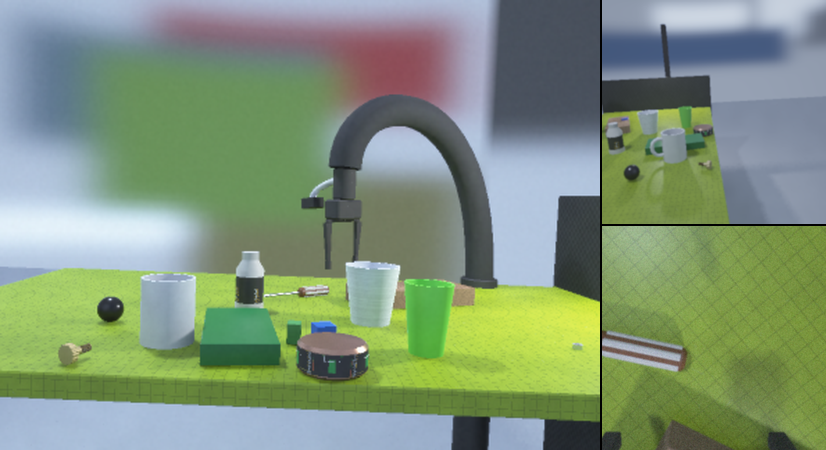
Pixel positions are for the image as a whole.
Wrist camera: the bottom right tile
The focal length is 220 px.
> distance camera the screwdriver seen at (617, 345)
Estimated at 0.156m.
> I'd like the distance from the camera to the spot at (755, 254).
Close to 0.175m.
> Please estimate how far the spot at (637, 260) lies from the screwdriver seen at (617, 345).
I'd say 0.071m.
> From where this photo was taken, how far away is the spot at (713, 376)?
Approximately 0.191m.
